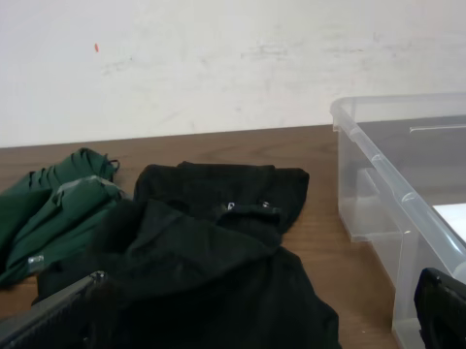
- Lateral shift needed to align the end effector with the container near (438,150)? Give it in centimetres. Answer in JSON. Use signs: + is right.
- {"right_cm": 21.6}
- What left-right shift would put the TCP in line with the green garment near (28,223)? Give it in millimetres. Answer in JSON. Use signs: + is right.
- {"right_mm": -230}
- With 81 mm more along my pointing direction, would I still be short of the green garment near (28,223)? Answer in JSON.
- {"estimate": true}
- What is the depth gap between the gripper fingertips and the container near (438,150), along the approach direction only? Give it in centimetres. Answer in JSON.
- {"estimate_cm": 28.0}
